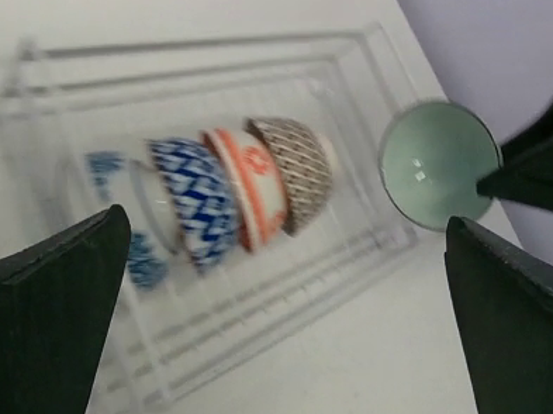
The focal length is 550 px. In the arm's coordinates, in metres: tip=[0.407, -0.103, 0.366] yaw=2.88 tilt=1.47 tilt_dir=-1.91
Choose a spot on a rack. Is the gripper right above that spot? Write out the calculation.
Rack: pixel (66, 100)
Where the gripper would land: (3, 392)
Gap right in the picture ≈ -0.018 m (measured parallel to the ground, though from here the point appears right of the landing spot)
Gap up in the picture ≈ 0.249 m
Picture right, in the arm's axes = (cos(yaw), sin(yaw)) = (cos(2.88), sin(2.88)) = (-0.966, 0.259)
Picture up, in the arm's axes = (-sin(yaw), cos(yaw)) = (-0.259, -0.966)
Move = gap right * picture right + gap up * picture up = -0.018 * (-0.966, 0.259) + 0.249 * (-0.259, -0.966) = (-0.047, -0.245) m
Goal = tip + move = (0.407, -0.103) + (-0.047, -0.245) = (0.360, -0.348) m
Length of the move = sqrt((-0.047)^2 + (-0.245)^2) = 0.249 m
Lined up (within 0.02 m)? 0.249 >= 0.02, so no
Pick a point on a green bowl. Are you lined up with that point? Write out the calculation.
Green bowl: pixel (439, 148)
Where the gripper would land: (3, 392)
Gap right in the picture ≈ 0.245 m
Gap up in the picture ≈ 0.195 m
Picture right, in the arm's axes = (cos(yaw), sin(yaw)) = (cos(2.88), sin(2.88)) = (-0.966, 0.259)
Picture up, in the arm's axes = (-sin(yaw), cos(yaw)) = (-0.259, -0.966)
Move = gap right * picture right + gap up * picture up = 0.245 * (-0.966, 0.259) + 0.195 * (-0.259, -0.966) = (-0.287, -0.125) m
Goal = tip + move = (0.407, -0.103) + (-0.287, -0.125) = (0.120, -0.228) m
Length of the move = sqrt((-0.287)^2 + (-0.125)^2) = 0.313 m
Lined up (within 0.02 m)? 0.313 >= 0.02, so no
